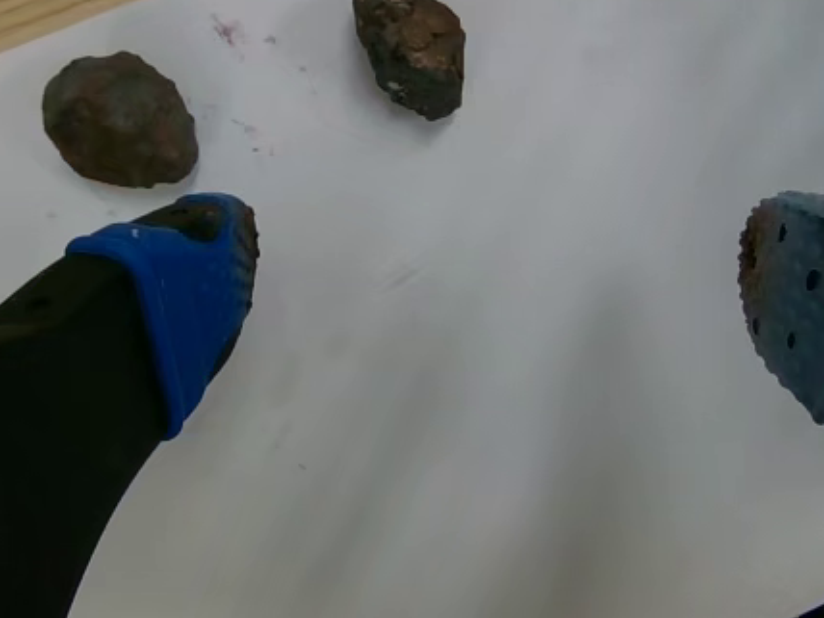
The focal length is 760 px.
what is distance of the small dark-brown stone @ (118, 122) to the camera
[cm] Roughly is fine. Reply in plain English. The small dark-brown stone @ (118, 122) has a depth from the camera of 14 centimetres.
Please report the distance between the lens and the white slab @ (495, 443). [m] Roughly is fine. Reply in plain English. From where the picture was taken, the white slab @ (495, 443) is about 0.18 metres away.
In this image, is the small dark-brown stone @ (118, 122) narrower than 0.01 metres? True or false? false
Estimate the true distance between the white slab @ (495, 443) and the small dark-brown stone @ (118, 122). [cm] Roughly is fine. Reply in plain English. The straight-line distance between the white slab @ (495, 443) and the small dark-brown stone @ (118, 122) is 11 centimetres.
